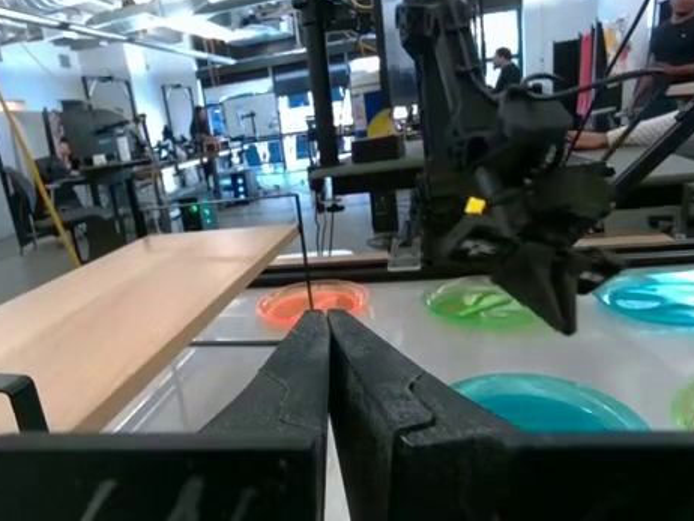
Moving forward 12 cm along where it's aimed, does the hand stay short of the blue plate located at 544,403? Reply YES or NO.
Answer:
YES.
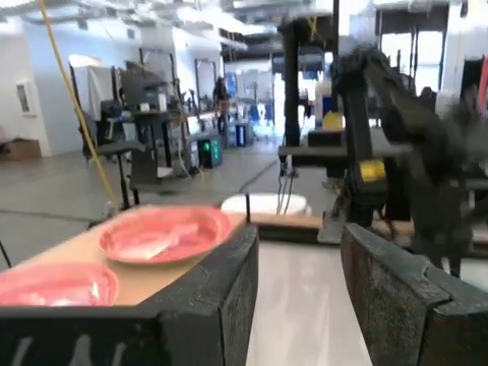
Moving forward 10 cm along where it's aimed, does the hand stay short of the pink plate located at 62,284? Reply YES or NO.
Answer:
YES.
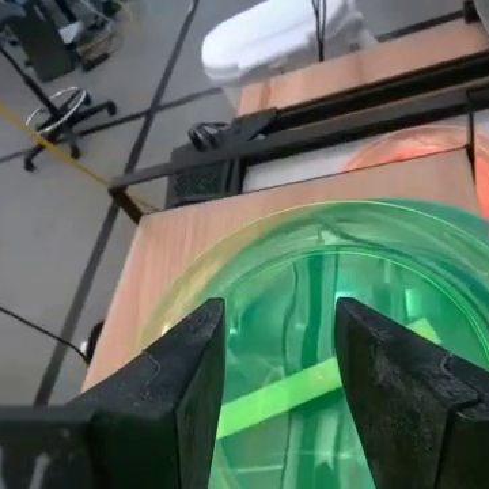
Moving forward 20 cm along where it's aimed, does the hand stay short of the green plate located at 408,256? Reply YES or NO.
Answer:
NO.
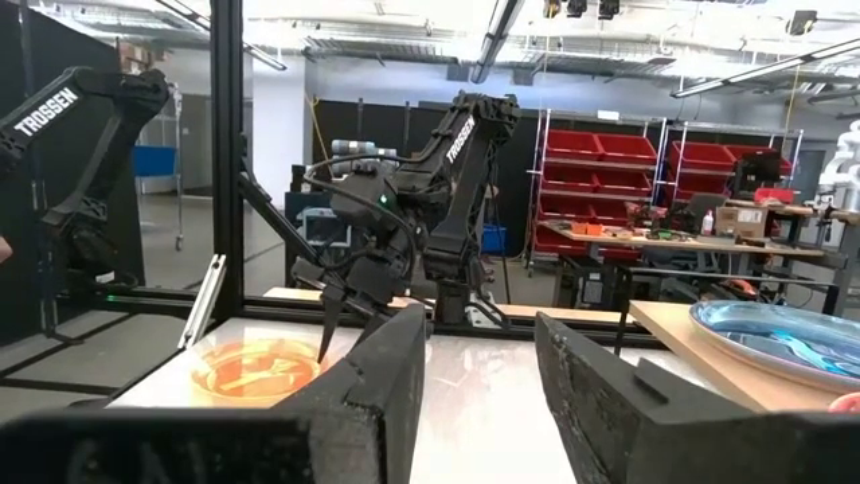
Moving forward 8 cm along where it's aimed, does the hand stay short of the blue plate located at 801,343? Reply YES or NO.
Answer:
YES.
